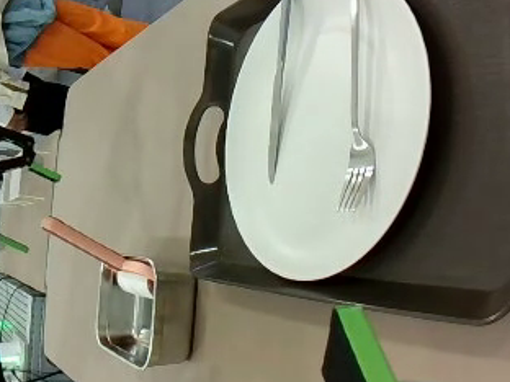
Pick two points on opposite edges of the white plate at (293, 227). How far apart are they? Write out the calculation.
Actual size ~ 21.9 cm
Opposite edges: (296, 280), (349, 15)
Size in pixels = sqrt((349 - 296)**2 + (280 - 15)**2) = 270 px
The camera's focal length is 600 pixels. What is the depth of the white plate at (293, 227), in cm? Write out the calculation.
Distance = focal length * actual size / size in pixels = 600 * 21.9 / 270 = 48.7 cm
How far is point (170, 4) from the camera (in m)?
2.926
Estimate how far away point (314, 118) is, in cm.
49.3
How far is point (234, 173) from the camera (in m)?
0.578
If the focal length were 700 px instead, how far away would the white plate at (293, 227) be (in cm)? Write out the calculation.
Distance = focal length * actual size / size in pixels = 700 * 21.9 / 270 = 56.8 cm
